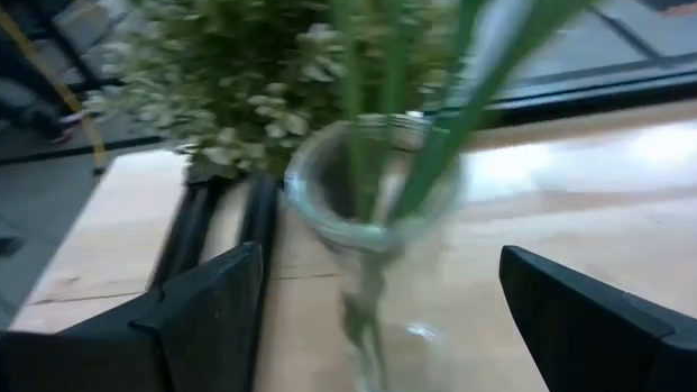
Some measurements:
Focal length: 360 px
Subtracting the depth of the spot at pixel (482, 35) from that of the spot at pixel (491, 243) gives 158 mm.
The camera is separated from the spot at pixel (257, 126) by 144 mm.
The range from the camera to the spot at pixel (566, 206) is 244 mm.
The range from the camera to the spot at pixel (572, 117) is 298 mm.
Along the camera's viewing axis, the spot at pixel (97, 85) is 2443 mm out.
